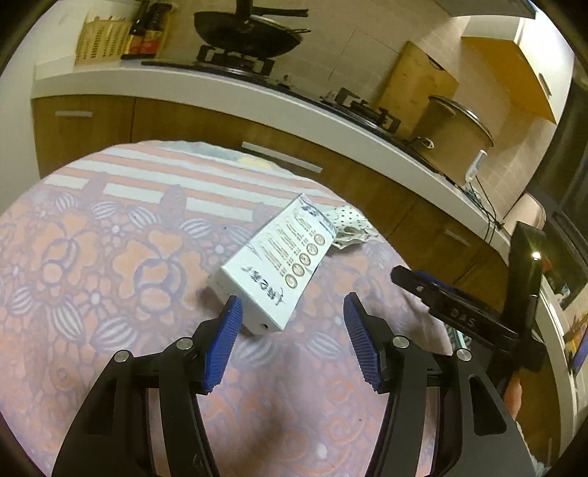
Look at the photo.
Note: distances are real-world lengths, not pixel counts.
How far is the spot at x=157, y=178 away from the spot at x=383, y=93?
Around 87.2 cm, point to point.
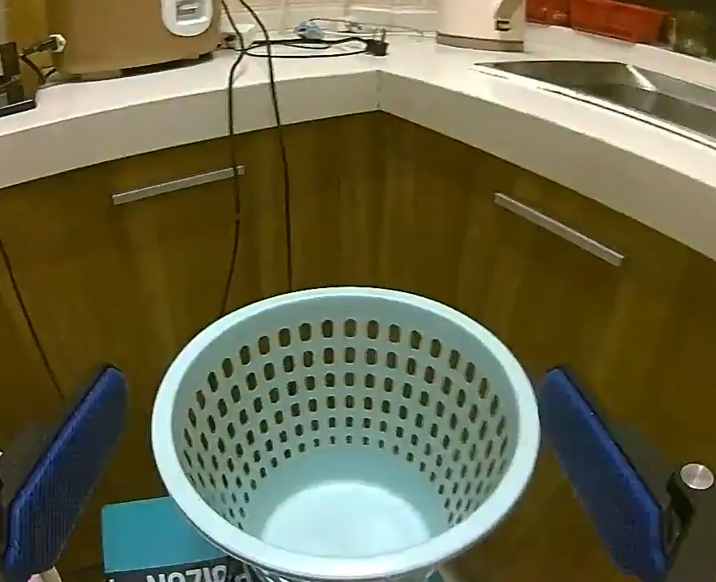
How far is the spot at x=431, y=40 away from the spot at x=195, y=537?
Around 85.4 cm, point to point.
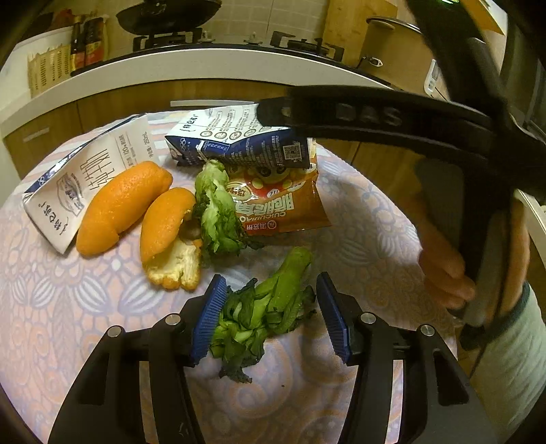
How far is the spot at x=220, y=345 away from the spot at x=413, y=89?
Around 70.3 cm, point to point.
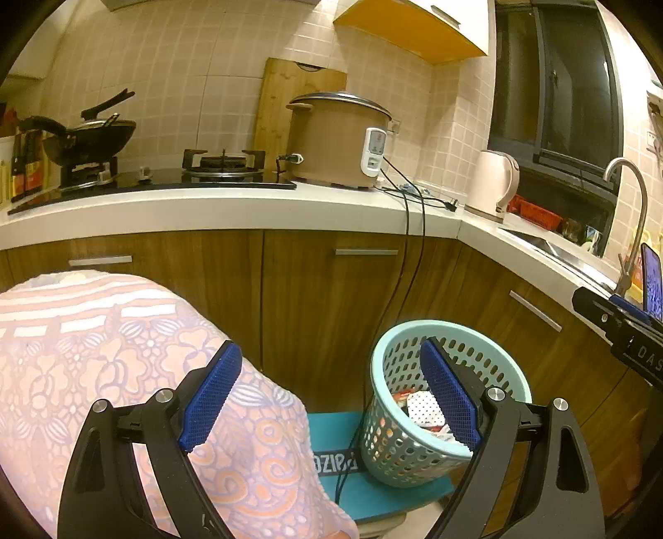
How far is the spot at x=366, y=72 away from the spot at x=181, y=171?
Around 81.7 cm, point to point.
